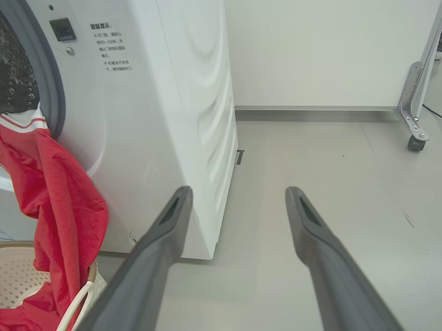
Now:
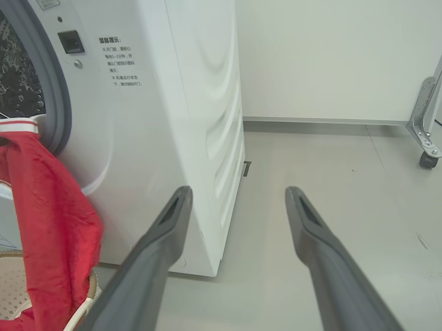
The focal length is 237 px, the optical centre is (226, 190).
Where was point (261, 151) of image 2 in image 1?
[253, 140]
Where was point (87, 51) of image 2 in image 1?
[79, 38]
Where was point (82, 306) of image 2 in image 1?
[83, 289]
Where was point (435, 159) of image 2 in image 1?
[423, 142]
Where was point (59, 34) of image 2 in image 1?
[50, 22]
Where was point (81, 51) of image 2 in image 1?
[73, 38]
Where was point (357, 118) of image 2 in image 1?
[347, 104]
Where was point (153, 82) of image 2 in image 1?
[144, 67]
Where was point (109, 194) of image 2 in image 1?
[105, 178]
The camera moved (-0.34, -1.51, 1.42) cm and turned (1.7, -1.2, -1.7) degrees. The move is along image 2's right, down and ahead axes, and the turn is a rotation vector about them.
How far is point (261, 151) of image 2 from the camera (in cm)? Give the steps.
Match in image 1: (253, 140)
Lens distortion: small
Without the rotation = (253, 140) rotated by (-1.7, 1.2, 1.7) degrees = (259, 148)
Shift in y = 148 − 151 = -3 px, too small to triangulate
Depth ≈ 87.3 cm
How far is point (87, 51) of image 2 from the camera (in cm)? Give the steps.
Match in image 1: (79, 38)
Lens distortion: small
Without the rotation = (79, 38) rotated by (-1.7, 1.2, 1.7) degrees = (93, 45)
Shift in x = 93 − 87 = 6 px, too small to triangulate
Depth ≈ 23.8 cm
